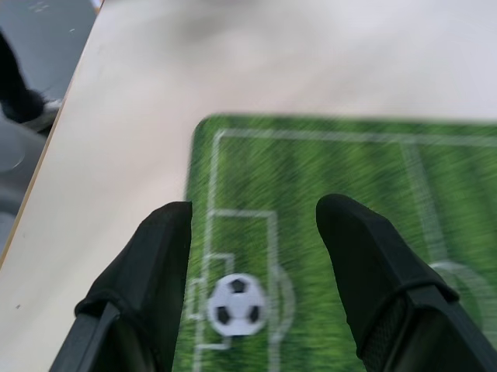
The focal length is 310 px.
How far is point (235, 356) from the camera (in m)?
0.121
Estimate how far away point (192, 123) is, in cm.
17.9
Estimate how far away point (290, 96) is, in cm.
18.7
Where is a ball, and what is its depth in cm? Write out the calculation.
Location: (237, 304)
Edges: (236, 273), (236, 335)
Size in the image = 335 - 273 = 62 px
Real size ≈ 2.5 cm
Distance from the camera = focal length · real size / size in the image = 310 · 2.5 / 62 = 12.5 cm
